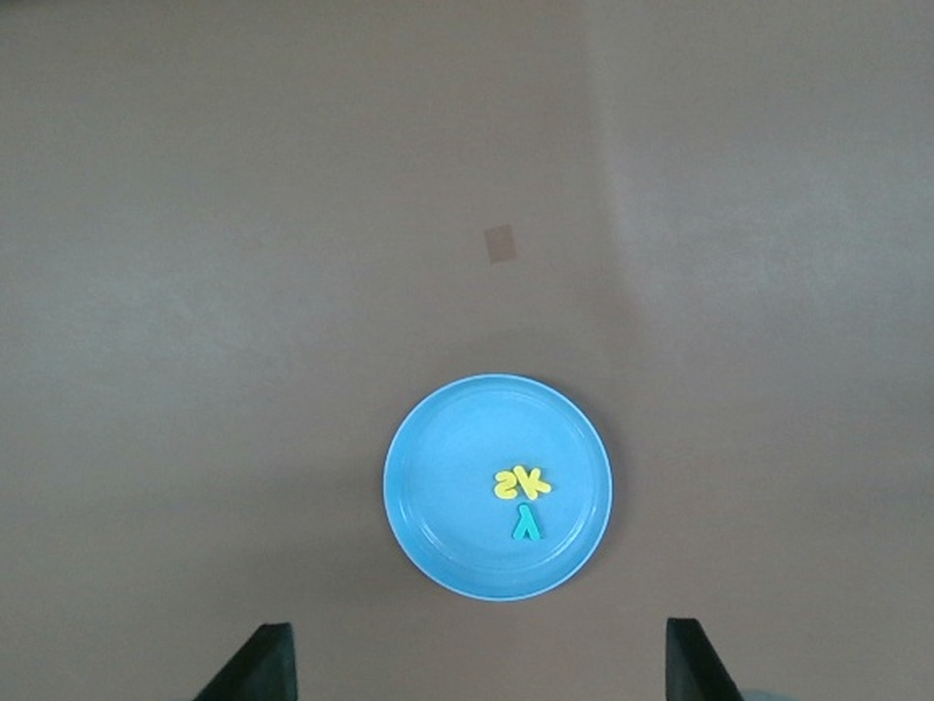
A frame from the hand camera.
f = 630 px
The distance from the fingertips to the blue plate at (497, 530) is 40.0 cm.
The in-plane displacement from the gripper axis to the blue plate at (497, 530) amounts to 1.3 cm left and 9.2 cm down.
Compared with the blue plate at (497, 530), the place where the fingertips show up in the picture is lower.
